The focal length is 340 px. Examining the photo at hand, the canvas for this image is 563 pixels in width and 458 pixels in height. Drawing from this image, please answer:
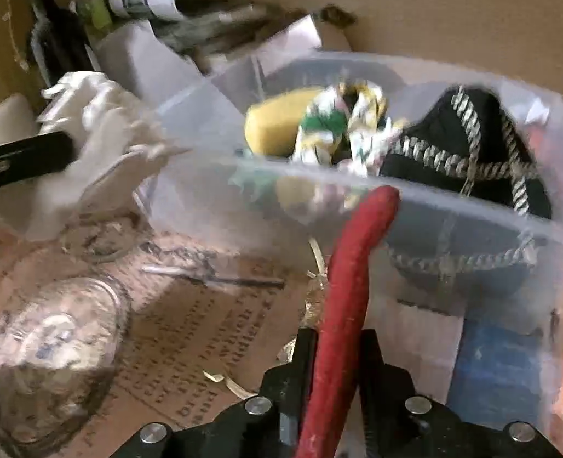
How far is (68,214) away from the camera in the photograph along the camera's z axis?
12.0 cm

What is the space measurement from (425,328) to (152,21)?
0.368 m

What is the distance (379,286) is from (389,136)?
0.258ft

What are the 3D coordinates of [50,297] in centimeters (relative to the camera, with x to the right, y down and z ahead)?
(-17.9, 4.6, 21.1)

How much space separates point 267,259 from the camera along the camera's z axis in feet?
0.639

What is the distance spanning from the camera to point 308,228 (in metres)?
0.155

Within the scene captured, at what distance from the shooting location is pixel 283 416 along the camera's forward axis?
74mm

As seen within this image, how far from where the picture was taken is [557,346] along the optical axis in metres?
0.115

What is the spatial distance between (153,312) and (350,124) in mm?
160

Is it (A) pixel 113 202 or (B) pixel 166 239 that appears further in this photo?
(B) pixel 166 239

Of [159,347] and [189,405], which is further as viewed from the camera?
[159,347]

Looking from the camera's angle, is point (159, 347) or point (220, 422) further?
point (159, 347)

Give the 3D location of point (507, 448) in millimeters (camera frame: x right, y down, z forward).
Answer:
(49, 49, 51)

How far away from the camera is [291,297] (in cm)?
17.3

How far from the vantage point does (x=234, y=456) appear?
0.058 m

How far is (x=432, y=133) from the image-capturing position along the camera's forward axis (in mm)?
140

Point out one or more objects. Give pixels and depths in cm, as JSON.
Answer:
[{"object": "red pouch", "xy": [348, 301], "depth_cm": 8.3}, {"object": "floral cloth", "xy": [342, 126], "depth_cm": 19.3}, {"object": "metal key", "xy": [216, 277], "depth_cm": 19.5}, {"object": "white pouch", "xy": [90, 153], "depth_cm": 12.0}, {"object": "yellow sponge", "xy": [276, 120], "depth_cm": 20.2}]

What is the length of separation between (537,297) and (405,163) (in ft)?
0.272
